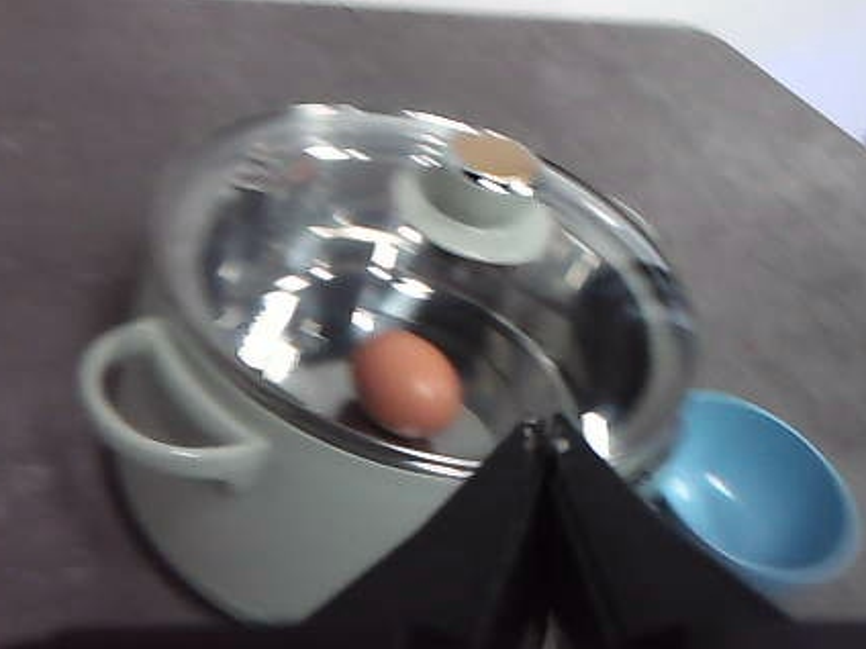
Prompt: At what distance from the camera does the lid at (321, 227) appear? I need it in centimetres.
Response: The camera sees the lid at (321, 227) at a depth of 45.7 centimetres.

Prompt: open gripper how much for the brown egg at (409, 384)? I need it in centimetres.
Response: The physical width of the brown egg at (409, 384) comes out to 5.3 centimetres.

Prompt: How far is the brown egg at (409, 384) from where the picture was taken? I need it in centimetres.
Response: The camera is separated from the brown egg at (409, 384) by 41.1 centimetres.

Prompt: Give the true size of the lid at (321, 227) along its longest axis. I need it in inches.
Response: A ruler laid along the lid at (321, 227) would read about 9.2 inches.

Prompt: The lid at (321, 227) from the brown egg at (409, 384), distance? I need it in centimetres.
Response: In the real scene, the lid at (321, 227) and the brown egg at (409, 384) are separated by 9.9 centimetres, point to point.

